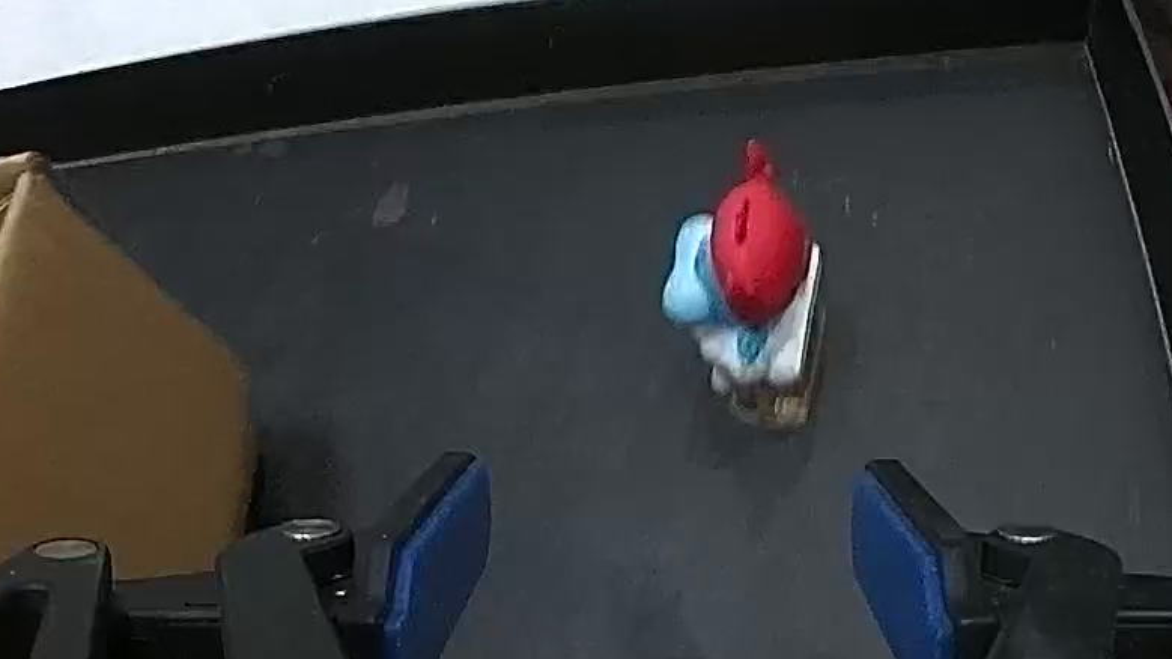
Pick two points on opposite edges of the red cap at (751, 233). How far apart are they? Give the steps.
True size ≈ 1.8 cm
Endpoints: (710, 233), (807, 233)
Apparent size = 807 − 710 = 97 px
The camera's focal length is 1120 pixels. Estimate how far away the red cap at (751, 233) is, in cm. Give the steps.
Depth = focal length × true size ÷ apparent size = 1120 × 1.8 ÷ 97 = 20.8 cm
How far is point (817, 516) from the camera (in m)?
0.226
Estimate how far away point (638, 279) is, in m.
0.268
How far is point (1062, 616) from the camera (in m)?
0.078
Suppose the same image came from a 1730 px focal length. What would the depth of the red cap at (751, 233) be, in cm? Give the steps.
Depth = focal length × true size ÷ apparent size = 1730 × 1.8 ÷ 97 = 32.1 cm
